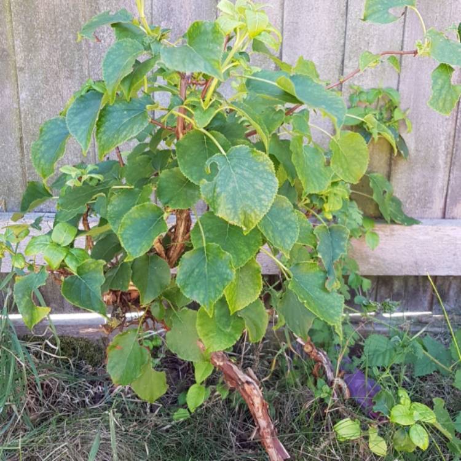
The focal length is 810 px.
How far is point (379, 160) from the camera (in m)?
1.489
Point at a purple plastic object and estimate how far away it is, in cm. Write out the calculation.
Location: (362, 391)
Endpoints: (353, 372), (377, 418)
Size in the image = sqrt((377 - 353)**2 + (418 - 372)**2) = 52 px
Real size ~ 8.5 cm
Depth = focal length * real size / size in the image = 810 * 8.5 / 52 = 132.4 cm
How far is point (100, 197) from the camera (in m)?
1.020
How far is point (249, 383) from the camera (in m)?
1.135
